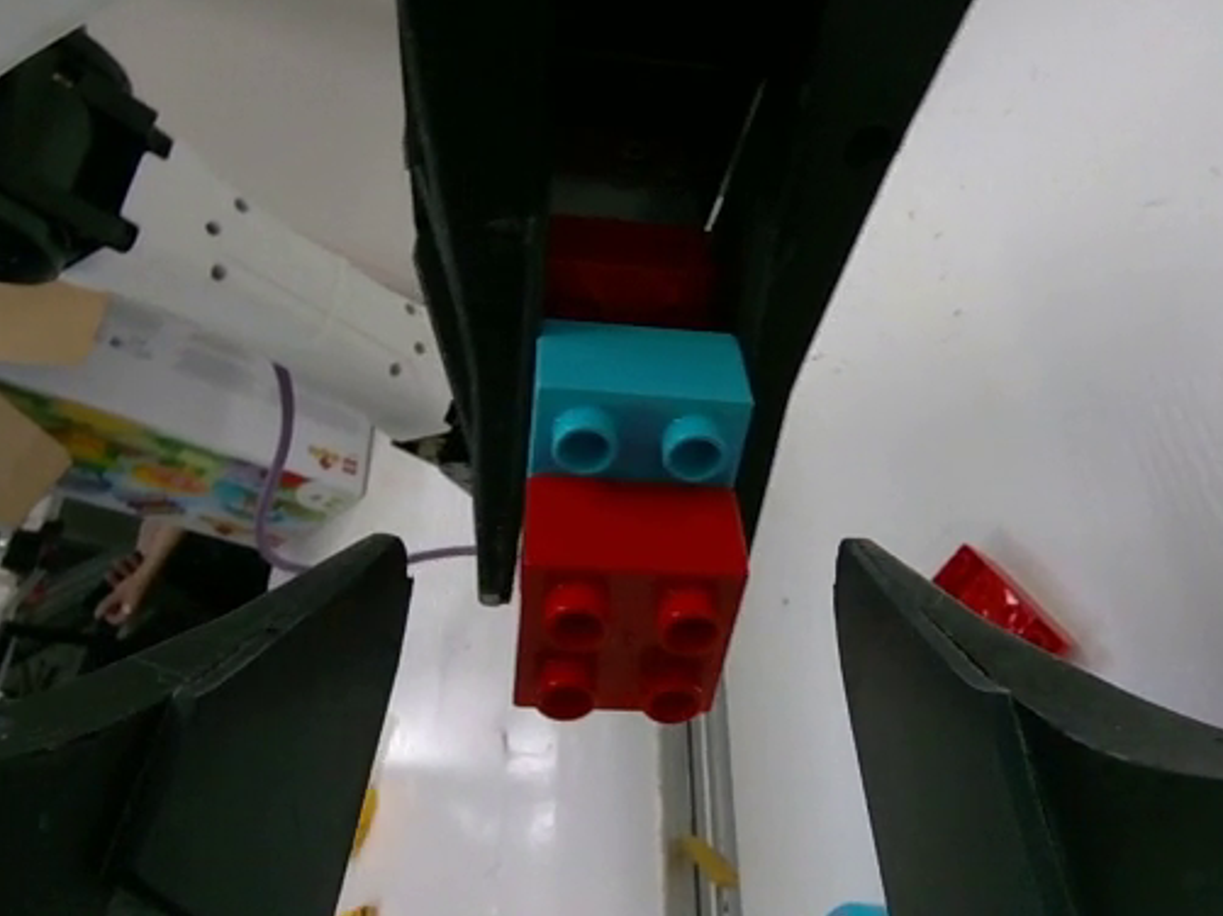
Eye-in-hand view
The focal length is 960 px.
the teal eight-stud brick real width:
31 mm
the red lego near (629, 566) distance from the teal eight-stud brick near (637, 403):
23 mm
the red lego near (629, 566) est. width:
30 mm
